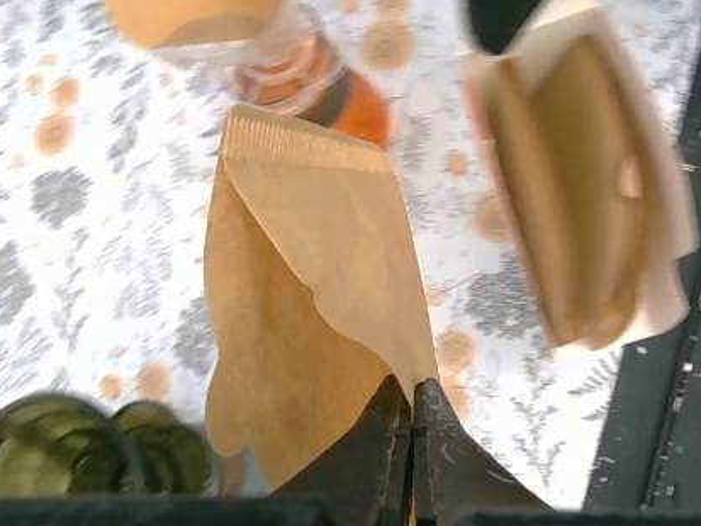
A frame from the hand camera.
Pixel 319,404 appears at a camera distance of 14.8 cm.
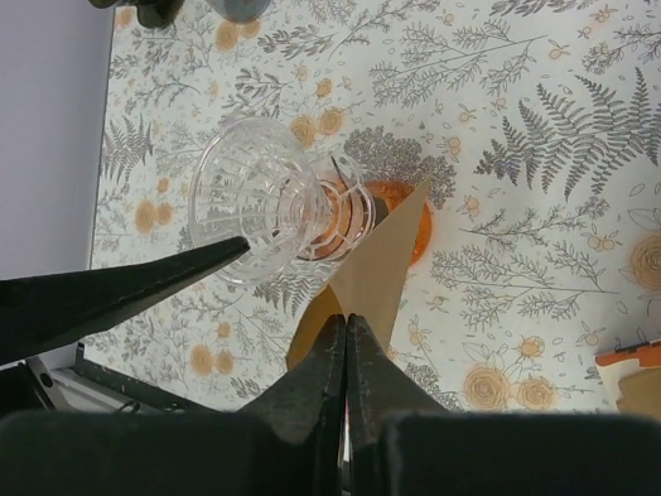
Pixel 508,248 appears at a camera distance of 41.9 cm.
